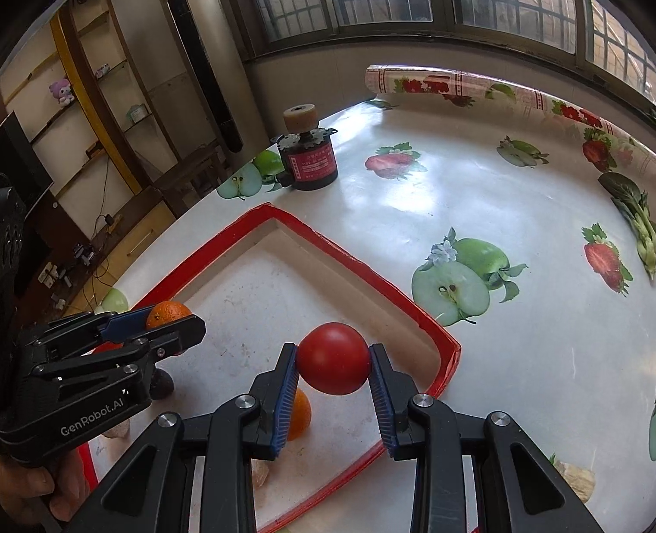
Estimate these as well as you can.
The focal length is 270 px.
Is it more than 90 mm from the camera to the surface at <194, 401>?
yes

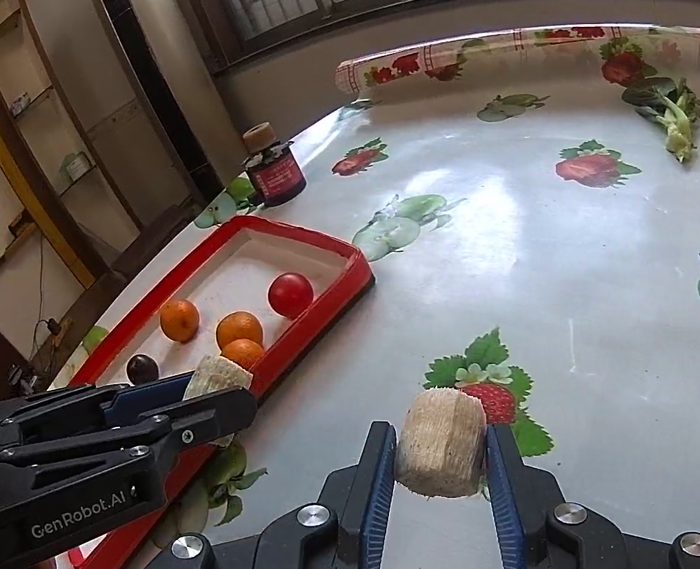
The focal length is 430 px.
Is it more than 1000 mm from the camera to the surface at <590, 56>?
no

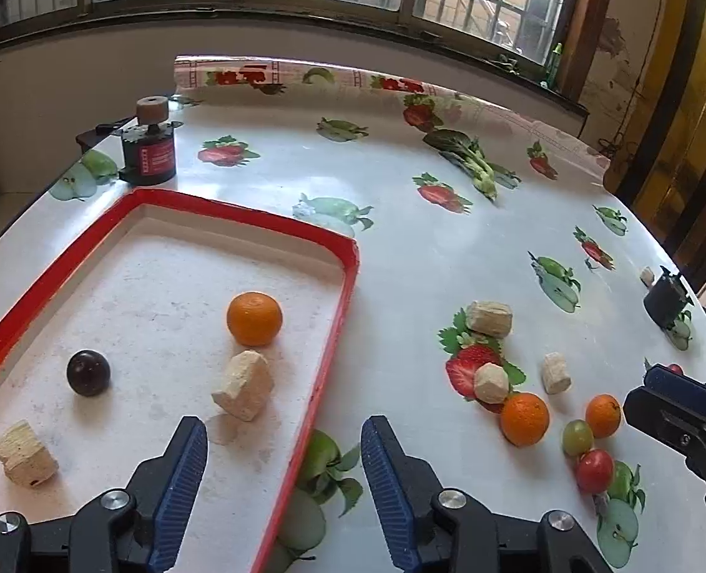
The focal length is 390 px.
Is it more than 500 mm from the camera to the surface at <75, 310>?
no

